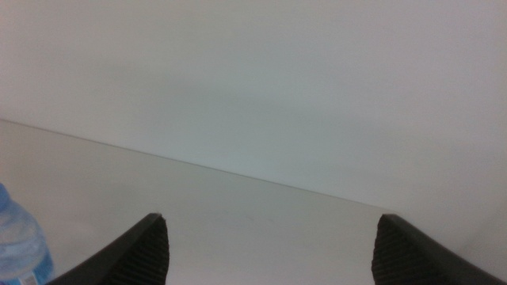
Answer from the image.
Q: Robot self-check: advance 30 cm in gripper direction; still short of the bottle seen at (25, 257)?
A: nope
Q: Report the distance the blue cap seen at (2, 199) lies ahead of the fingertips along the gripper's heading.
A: 18.8 cm
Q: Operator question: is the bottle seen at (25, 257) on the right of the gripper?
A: nope
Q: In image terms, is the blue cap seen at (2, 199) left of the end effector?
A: yep
